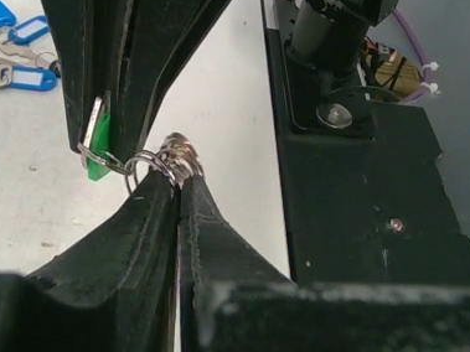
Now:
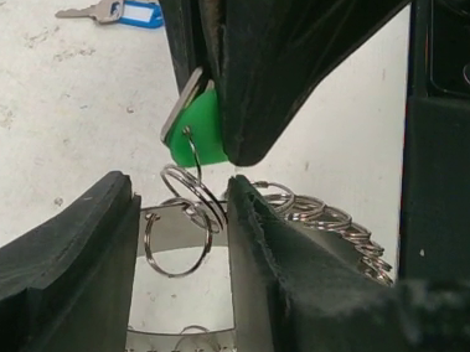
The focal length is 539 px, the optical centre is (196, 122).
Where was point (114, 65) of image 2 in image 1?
[10, 127]
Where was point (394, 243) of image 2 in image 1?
[285, 258]
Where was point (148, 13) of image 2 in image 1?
[37, 77]
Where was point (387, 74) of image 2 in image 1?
[257, 119]
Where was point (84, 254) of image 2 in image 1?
on the gripper
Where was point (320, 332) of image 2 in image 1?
on the gripper
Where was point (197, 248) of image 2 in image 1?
hidden
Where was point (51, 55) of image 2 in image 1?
out of view
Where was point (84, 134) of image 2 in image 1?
out of view
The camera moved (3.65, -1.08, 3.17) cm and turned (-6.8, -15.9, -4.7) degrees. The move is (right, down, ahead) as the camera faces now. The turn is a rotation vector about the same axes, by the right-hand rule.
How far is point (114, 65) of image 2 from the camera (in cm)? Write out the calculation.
Match in image 1: (10, 127)
Lens distortion: small
With the camera's turn undone = (10, 127) rotated by (6.8, 15.9, 4.7) degrees = (168, 55)
Parallax in x = 168 - 114 = 54 px
Pixels from centre = 168 - 196 = -28 px
Depth = (focal length · move right - pixels from centre · move ahead) / parallax = (539 · 3.65 - (-28) · 3.17) / 54 = (1967.35 - (-88.76)) / 54 = 2056.11 / 54 = 38.1 cm
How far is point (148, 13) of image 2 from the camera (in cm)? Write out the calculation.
Match in image 1: (37, 77)
Lens distortion: small
With the camera's turn undone = (37, 77) rotated by (6.8, 15.9, 4.7) degrees = (196, 8)
Parallax in x = 196 - 148 = 48 px
Pixels from centre = 196 - 196 = 0 px
Depth = (focal length · move right - pixels from centre · move ahead) / parallax = (539 · 3.65 - 0 · 3.17) / 48 = (1967.35 - 0) / 48 = 1967.35 / 48 = 41.0 cm
